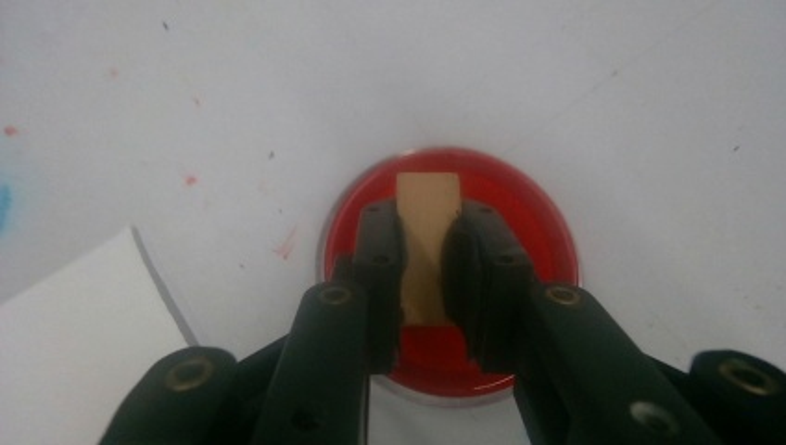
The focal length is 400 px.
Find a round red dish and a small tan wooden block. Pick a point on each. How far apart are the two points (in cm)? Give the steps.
Round red dish: pixel (434, 371), depth: about 10.9 cm
Small tan wooden block: pixel (427, 190), depth: about 9.8 cm
Gap across the image: about 4.8 cm
Depth gap = 10.9 - 9.8 = 1.1 cm
Total distance = sqrt(gap across the image^2 + depth gap^2) = sqrt(4.8^2 + 1.1^2) = 4.9 cm
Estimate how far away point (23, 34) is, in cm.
16.3
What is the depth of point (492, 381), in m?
0.11
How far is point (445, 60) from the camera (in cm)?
16.5
